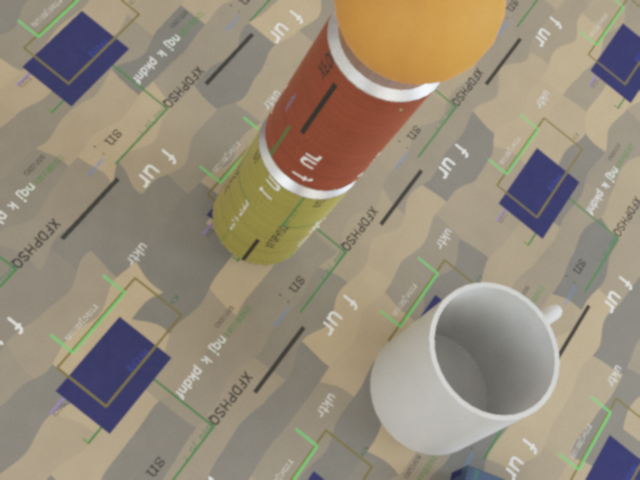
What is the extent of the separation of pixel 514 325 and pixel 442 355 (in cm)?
7.0

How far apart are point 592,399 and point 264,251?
10.42 inches

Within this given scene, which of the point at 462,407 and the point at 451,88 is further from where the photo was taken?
the point at 451,88

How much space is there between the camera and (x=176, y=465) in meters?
0.748

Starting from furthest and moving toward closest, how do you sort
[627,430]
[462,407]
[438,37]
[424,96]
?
[627,430] → [462,407] → [424,96] → [438,37]

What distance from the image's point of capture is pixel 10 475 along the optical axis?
714 millimetres

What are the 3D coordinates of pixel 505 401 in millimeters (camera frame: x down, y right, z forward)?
(107, 123, 800)

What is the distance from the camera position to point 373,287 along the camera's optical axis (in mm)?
839

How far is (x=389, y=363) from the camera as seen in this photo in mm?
784

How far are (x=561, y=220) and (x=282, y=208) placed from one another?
27.4 cm

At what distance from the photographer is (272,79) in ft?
2.871

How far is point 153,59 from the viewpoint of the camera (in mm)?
849

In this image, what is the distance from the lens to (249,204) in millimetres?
750

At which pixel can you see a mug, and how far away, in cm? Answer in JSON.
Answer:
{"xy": [475, 361], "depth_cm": 83.9}

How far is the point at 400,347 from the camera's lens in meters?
0.772

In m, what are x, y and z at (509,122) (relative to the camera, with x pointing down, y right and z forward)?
(-0.091, 0.146, 0.931)

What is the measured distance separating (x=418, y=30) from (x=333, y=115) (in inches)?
3.84

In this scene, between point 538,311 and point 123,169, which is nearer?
point 538,311
